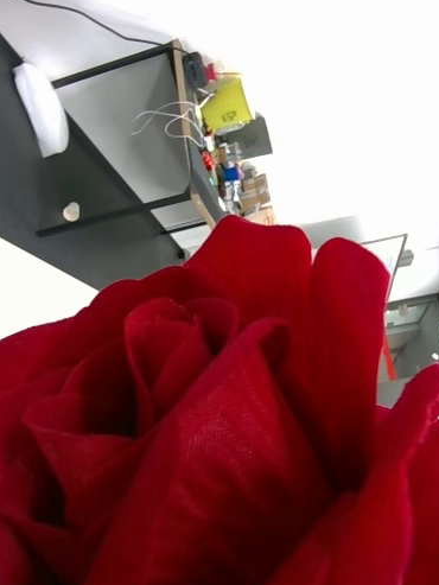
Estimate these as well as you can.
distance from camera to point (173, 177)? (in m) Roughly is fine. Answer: About 2.96 m
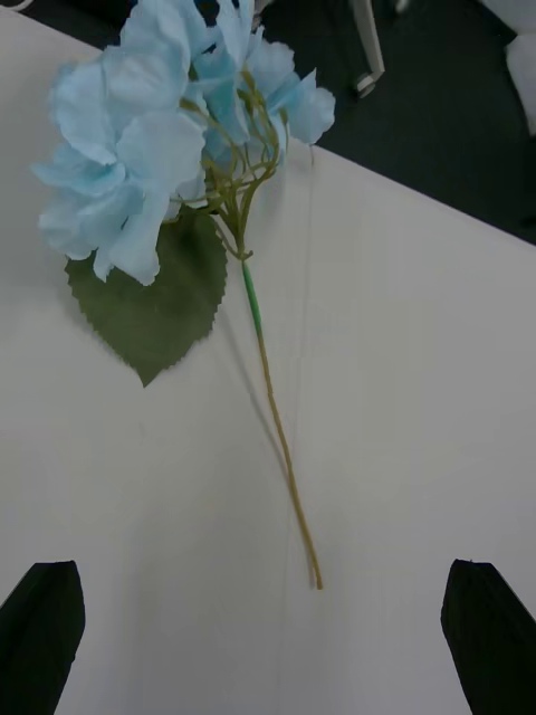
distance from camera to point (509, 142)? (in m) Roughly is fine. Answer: About 1.71 m
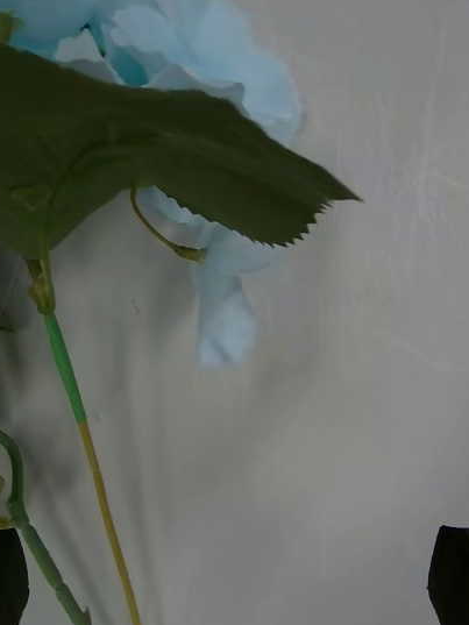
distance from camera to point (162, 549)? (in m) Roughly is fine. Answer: About 0.20 m
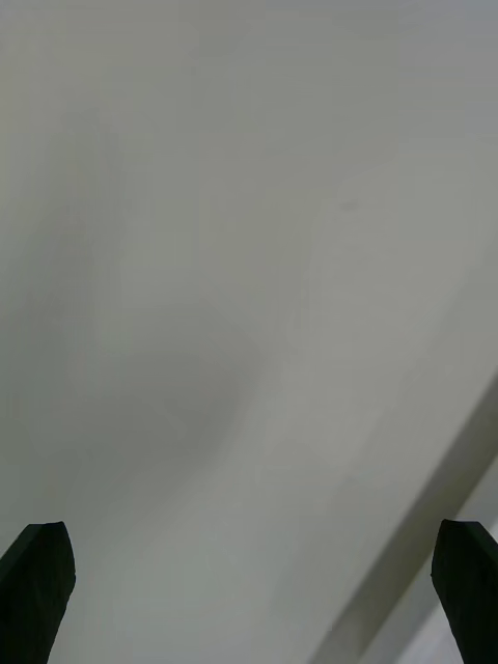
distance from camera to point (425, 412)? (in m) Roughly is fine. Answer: About 0.23 m
